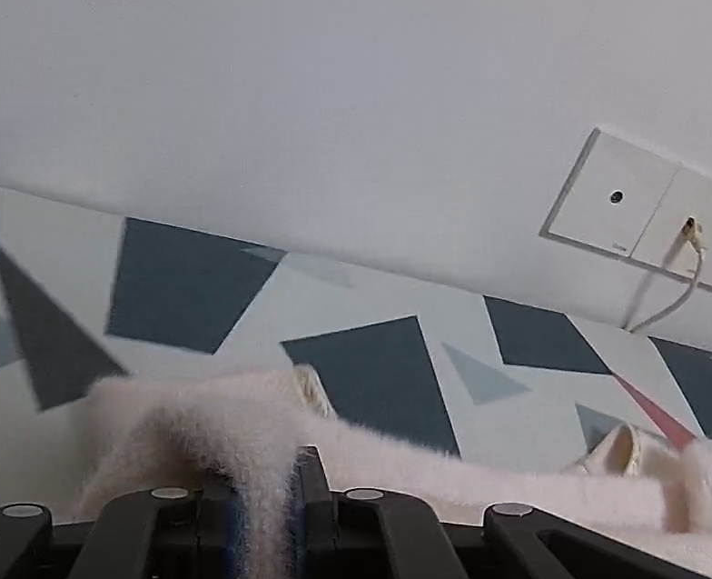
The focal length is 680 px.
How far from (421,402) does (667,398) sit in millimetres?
240

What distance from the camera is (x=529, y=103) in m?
0.434

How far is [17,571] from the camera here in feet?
0.238

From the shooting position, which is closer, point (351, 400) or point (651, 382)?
point (351, 400)

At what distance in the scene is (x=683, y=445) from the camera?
46.3 centimetres

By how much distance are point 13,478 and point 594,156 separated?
0.422m

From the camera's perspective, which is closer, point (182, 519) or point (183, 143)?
point (182, 519)

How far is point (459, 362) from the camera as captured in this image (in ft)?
1.452

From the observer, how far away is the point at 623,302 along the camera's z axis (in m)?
0.556

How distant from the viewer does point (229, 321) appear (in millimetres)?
392

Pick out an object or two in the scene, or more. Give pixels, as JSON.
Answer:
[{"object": "white cable", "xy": [700, 264]}, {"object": "fluffy pale pink garment", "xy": [552, 492]}]

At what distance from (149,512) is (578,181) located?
17.45 inches

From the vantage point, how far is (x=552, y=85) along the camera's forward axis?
0.428 metres

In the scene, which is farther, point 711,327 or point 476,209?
point 711,327

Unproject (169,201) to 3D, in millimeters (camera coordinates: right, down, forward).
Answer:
(-124, -60, 440)

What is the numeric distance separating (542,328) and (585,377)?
53mm

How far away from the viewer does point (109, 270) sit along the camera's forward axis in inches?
15.22

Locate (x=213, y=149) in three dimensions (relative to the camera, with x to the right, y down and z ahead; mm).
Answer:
(-91, -91, 424)
